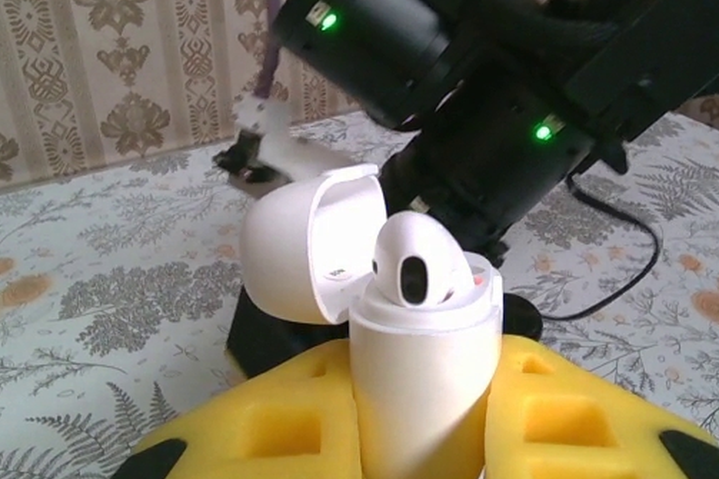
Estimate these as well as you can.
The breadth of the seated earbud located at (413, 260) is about 12mm.
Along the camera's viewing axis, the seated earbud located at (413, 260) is 71mm out.
